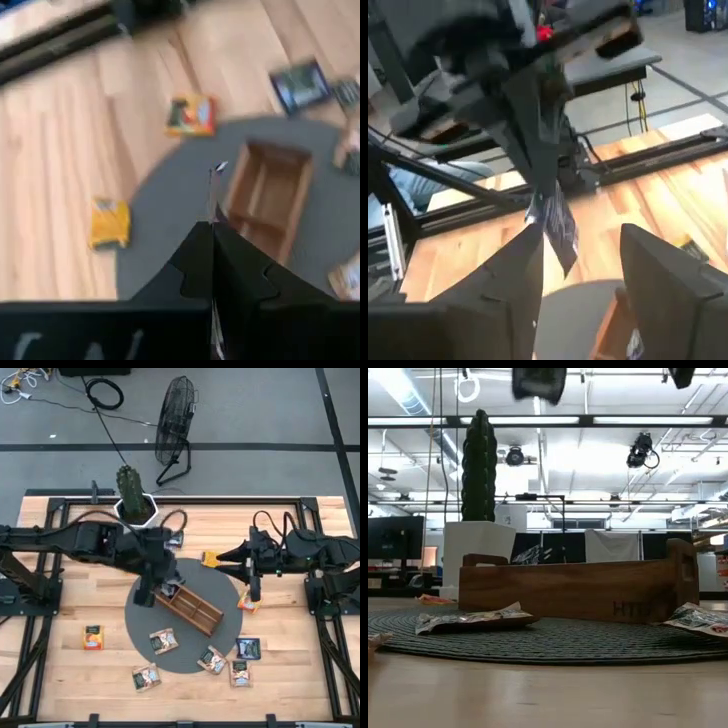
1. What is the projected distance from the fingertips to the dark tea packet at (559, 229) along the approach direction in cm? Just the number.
9.4
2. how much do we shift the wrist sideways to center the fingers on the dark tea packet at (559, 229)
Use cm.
left by 0.7
